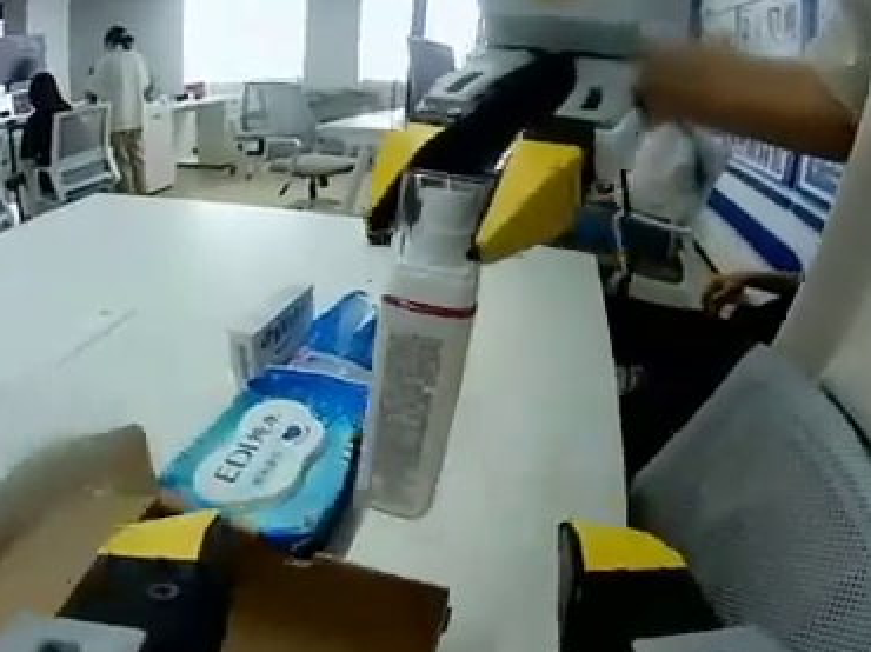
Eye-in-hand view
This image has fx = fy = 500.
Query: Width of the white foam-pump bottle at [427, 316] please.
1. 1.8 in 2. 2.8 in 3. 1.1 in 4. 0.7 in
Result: 3
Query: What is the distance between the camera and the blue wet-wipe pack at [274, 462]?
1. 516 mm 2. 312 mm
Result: 2
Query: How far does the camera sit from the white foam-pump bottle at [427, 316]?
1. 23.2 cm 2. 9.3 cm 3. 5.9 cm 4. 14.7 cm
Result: 4
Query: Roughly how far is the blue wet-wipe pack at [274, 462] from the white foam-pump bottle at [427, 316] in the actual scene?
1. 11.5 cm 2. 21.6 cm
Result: 2
